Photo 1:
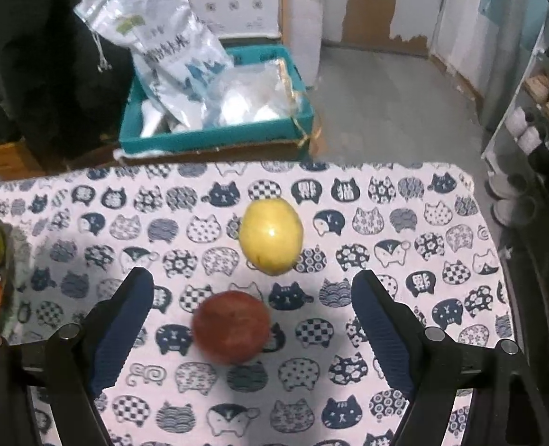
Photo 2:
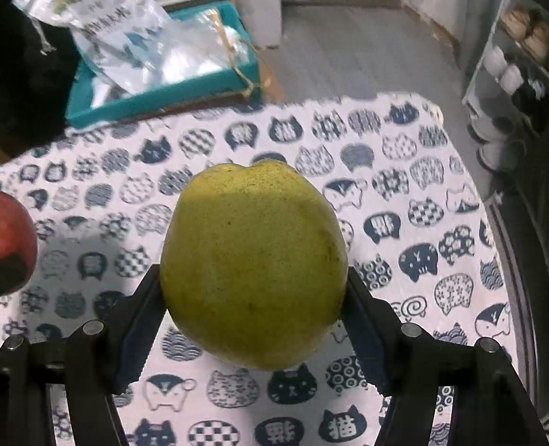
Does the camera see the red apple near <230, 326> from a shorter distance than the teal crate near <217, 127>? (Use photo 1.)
yes
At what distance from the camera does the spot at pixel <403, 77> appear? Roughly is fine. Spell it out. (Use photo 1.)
one thousand two hundred fifty-one millimetres
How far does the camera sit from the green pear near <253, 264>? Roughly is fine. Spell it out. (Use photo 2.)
eighty millimetres
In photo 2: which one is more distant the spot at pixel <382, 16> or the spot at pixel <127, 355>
the spot at pixel <382, 16>
